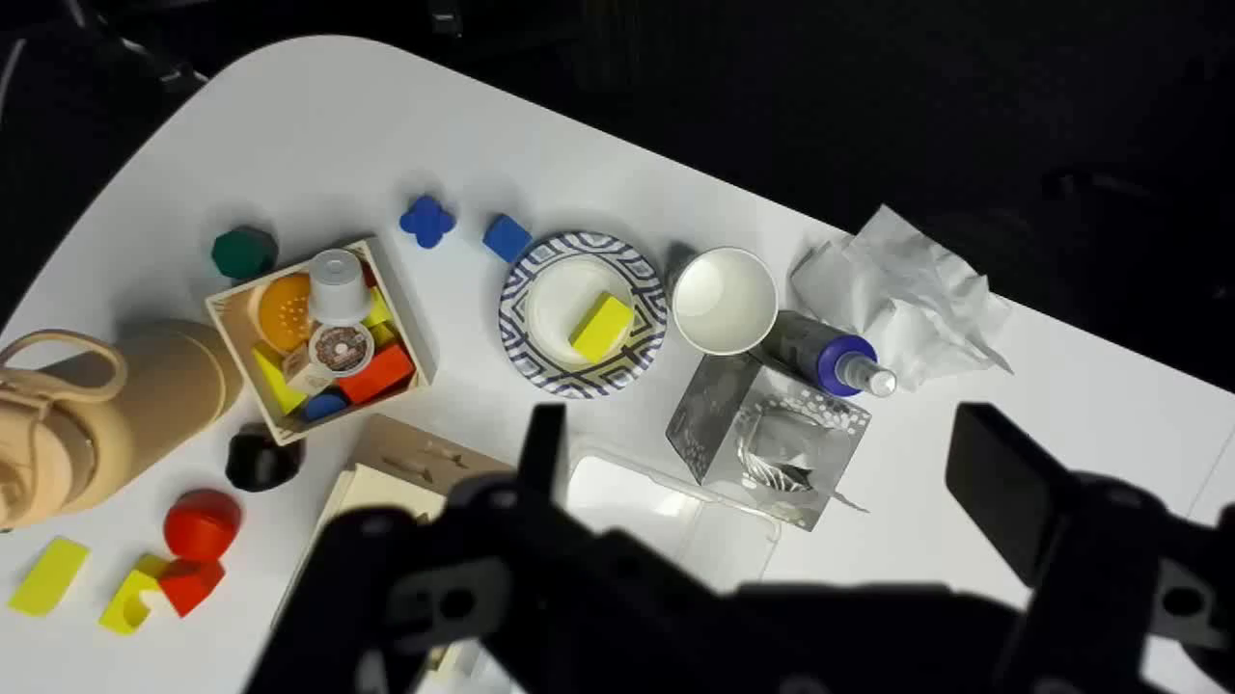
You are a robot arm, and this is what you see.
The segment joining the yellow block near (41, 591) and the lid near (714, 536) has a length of 61.1 cm.
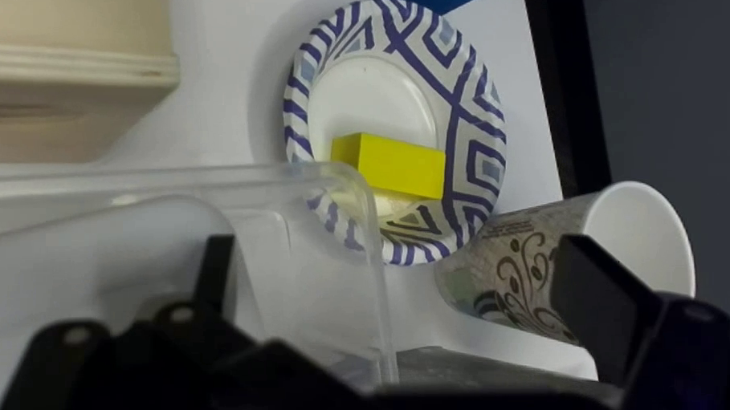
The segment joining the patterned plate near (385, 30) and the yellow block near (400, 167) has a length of 8.1 cm.
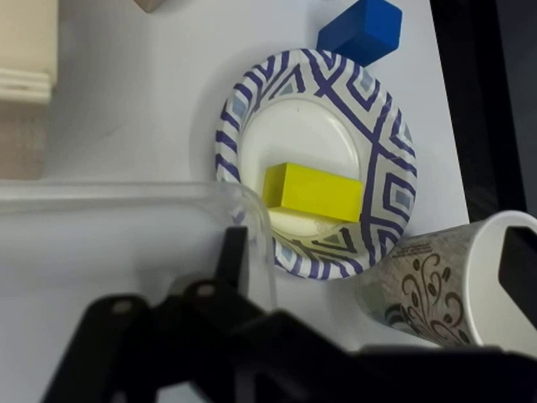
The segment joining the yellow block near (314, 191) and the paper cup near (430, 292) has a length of 9.2 cm.
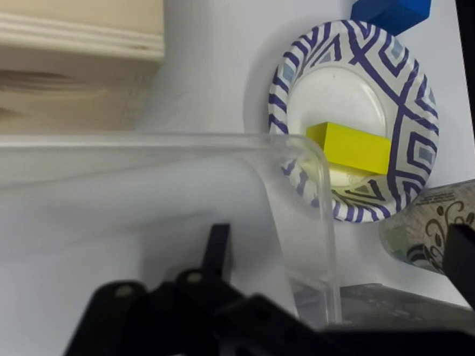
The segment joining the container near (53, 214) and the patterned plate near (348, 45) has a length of 24.6 cm.
